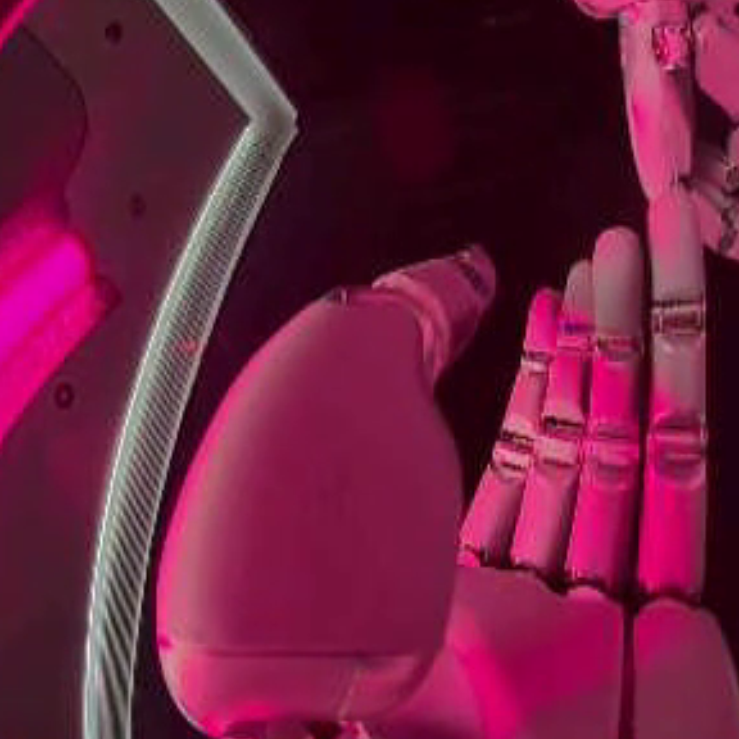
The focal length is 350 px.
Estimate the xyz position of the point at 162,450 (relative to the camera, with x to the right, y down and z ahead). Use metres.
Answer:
(-0.931, 0.283, 1.418)

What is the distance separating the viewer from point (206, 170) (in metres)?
1.518

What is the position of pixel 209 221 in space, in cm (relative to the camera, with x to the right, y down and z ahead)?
(-77.4, -54.4, 152.3)

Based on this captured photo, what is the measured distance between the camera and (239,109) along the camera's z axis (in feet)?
5.230

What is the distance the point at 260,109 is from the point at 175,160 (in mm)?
505

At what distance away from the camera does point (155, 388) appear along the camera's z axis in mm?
1403

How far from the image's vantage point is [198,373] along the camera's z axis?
1525 mm

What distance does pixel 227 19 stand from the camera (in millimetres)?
1442

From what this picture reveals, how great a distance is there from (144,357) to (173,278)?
30.7 centimetres

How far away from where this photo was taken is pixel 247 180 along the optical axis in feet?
5.243

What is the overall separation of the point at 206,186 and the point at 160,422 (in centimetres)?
89.3

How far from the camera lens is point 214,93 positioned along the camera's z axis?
148.4 centimetres

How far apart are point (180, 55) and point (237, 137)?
460 millimetres

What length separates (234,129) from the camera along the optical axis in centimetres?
159.1

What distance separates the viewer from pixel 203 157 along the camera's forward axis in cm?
150.0

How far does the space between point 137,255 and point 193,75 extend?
75.5 cm

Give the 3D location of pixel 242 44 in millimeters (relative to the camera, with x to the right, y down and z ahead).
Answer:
(-746, -1362, 1512)
